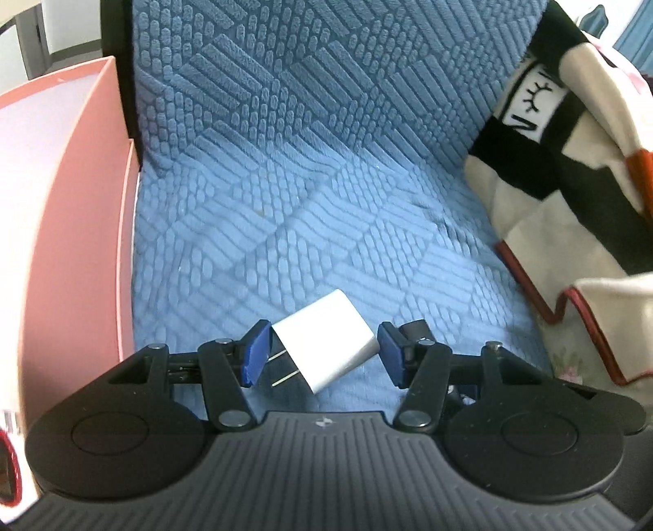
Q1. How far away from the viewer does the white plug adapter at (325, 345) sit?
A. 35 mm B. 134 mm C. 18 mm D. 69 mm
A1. B. 134 mm

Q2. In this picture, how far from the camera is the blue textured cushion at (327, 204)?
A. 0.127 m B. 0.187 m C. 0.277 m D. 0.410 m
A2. C. 0.277 m

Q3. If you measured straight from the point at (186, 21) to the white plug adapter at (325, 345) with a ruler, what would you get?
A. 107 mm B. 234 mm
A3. B. 234 mm

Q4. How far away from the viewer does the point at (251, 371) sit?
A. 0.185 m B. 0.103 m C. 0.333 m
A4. B. 0.103 m

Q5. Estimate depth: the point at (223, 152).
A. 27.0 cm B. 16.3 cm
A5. A. 27.0 cm

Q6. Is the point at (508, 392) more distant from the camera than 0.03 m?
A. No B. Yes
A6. B. Yes

